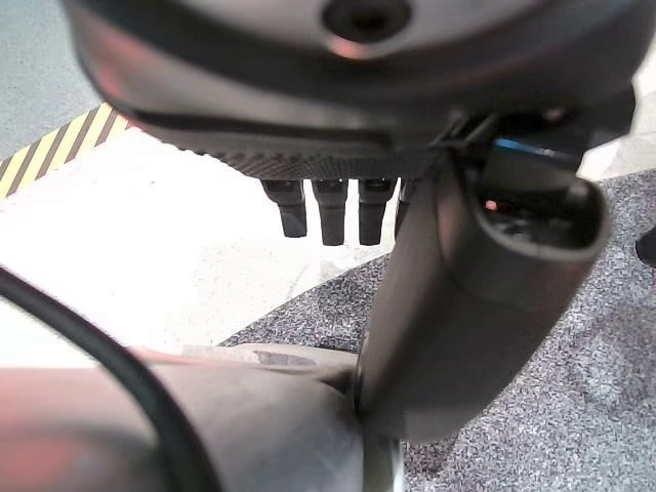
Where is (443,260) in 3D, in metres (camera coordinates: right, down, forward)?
(0.020, 0.001, 0.062)

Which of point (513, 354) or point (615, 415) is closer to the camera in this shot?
point (513, 354)

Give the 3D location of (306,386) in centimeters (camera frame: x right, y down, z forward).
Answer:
(-1.2, 4.1, 9.8)

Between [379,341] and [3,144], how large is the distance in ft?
2.776

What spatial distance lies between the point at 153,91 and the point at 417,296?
6.4cm

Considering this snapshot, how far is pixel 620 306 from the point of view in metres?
0.413

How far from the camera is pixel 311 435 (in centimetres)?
8.4

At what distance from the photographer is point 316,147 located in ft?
0.210

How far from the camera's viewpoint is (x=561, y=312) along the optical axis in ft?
0.205

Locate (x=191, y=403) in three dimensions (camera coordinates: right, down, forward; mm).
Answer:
(-35, 33, 71)

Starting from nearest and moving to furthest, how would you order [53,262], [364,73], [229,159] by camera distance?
[364,73], [229,159], [53,262]

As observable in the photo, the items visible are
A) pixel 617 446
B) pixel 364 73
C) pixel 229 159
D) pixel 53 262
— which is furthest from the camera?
pixel 53 262

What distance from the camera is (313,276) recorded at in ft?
1.524

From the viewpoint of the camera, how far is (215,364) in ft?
0.303

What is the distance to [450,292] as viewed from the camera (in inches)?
2.47

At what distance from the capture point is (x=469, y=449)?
39.3 cm

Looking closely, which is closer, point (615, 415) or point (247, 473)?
point (247, 473)

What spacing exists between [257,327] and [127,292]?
0.717 feet

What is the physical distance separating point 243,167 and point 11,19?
40.20 inches

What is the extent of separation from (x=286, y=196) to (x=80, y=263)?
21.31 inches

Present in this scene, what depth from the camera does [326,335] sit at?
1.443 ft

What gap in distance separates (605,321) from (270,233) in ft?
1.569

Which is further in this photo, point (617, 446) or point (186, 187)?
point (186, 187)
